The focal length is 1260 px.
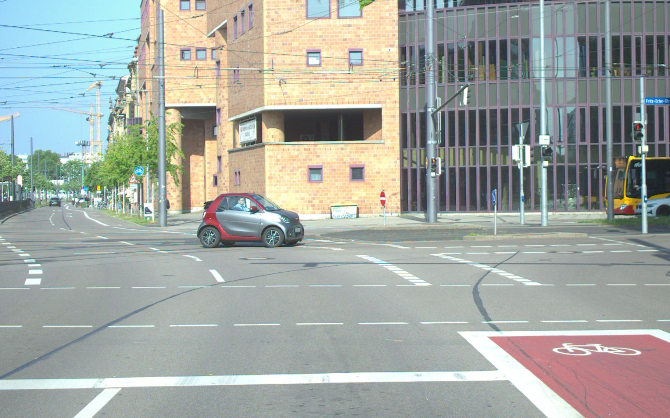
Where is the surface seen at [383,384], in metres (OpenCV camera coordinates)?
(0.38, 1.35, 9.77)

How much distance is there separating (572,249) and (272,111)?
45.2 m

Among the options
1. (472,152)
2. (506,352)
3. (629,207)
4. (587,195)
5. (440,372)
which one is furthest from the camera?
(472,152)

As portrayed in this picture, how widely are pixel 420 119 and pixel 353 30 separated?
6.39 metres

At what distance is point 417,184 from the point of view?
7481 centimetres

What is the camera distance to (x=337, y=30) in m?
72.2

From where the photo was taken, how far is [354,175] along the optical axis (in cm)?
7229

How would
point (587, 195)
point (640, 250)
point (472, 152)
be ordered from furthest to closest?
point (472, 152), point (587, 195), point (640, 250)

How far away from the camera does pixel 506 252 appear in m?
29.7

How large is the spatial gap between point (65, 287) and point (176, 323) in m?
5.82

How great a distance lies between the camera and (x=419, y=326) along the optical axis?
46.4ft

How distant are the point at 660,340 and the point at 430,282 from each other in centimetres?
834

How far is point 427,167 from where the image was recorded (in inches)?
2837

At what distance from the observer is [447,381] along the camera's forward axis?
989cm

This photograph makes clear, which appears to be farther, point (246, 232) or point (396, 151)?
point (396, 151)

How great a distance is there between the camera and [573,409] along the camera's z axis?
8.68m

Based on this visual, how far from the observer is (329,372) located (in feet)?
34.1

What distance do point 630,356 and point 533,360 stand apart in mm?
1012

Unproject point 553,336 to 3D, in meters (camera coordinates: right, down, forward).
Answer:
(2.28, 1.32, 13.10)

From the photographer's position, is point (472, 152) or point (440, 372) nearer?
point (440, 372)

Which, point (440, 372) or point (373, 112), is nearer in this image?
point (440, 372)

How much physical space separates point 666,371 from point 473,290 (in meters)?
8.69

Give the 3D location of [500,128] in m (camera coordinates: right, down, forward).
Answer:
(9.96, -4.81, 75.63)
